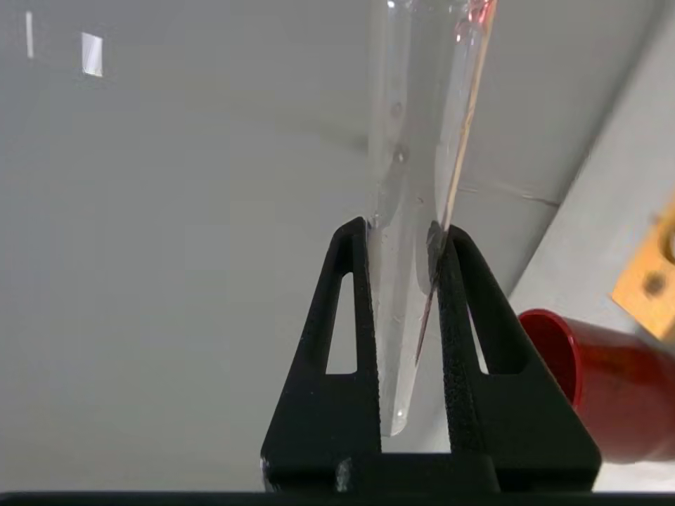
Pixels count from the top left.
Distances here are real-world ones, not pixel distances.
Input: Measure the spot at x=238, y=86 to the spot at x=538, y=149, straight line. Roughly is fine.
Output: 25 centimetres
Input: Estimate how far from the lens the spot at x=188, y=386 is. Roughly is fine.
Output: 48 centimetres
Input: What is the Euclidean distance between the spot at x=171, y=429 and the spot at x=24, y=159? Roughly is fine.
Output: 31 centimetres
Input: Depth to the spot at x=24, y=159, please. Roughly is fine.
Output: 37 centimetres
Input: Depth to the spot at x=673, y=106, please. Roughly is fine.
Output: 31 centimetres
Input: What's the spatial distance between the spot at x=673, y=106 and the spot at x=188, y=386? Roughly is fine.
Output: 49 centimetres
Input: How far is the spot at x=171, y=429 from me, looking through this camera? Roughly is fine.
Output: 51 centimetres
